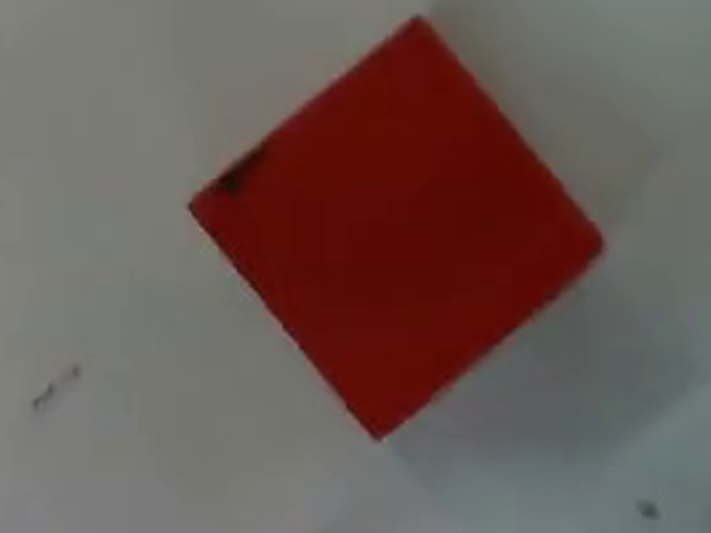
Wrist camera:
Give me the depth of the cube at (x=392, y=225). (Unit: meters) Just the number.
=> 0.255
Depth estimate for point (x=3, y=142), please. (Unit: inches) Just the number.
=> 12.2
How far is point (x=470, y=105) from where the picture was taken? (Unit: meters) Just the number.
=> 0.257
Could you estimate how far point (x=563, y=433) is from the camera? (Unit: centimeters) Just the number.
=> 30.0
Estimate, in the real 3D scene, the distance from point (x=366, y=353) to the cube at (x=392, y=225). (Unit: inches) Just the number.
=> 0.8
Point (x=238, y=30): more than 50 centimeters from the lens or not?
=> no
